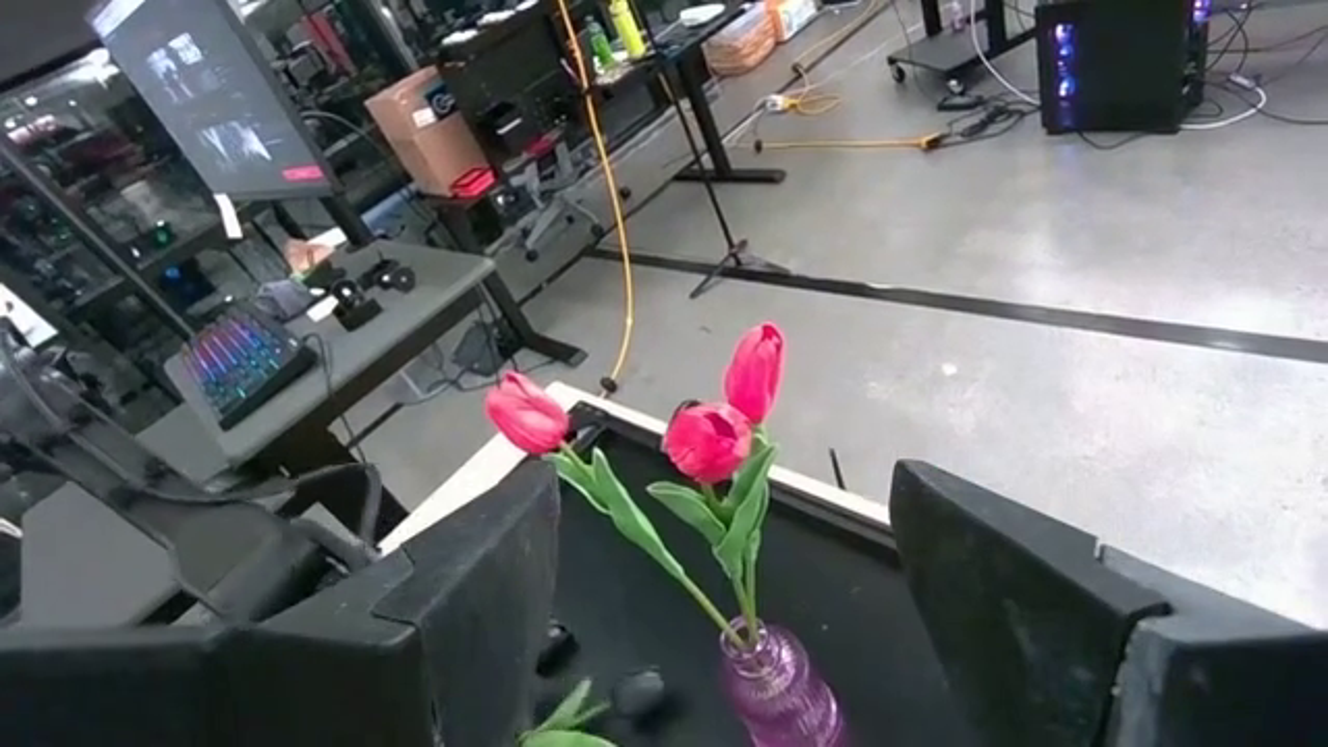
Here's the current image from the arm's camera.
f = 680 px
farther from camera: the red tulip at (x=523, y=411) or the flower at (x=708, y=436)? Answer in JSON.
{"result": "red tulip"}
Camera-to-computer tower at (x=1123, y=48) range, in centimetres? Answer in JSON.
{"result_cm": 233.8}
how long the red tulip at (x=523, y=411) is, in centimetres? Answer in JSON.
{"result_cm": 4.7}
